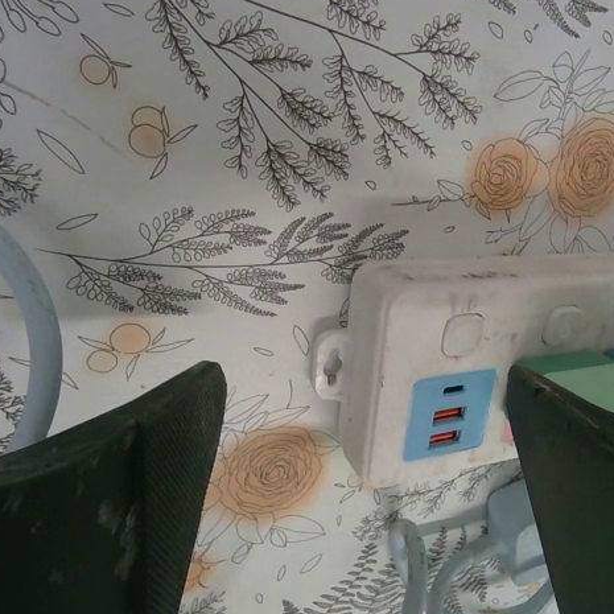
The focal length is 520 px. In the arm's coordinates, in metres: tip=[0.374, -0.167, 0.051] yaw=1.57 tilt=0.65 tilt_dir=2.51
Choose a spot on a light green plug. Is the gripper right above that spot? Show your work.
Light green plug: pixel (602, 387)
Going straight down, the gripper lands at: (318, 324)
Gap right in the picture ≈ 0.082 m
Gap up in the picture ≈ -0.017 m
Picture right, in the arm's axes = (cos(yaw), sin(yaw)) = (cos(1.57), sin(1.57)) = (0.001, 1.000)
Picture up, in the arm's axes = (-sin(yaw), cos(yaw)) = (-1.000, 0.001)
Move = gap right · picture right + gap up · picture up = 0.082 · (0.001, 1.000) + (-0.017) · (-1.000, 0.001) = (0.017, 0.082) m
New position = tip + move = (0.374, -0.167) + (0.017, 0.082) = (0.391, -0.085) m
Length of the move = √(0.017² + 0.082²) = 0.084 m
Lined up (within 0.02 m)? 0.084 ≥ 0.02, so no
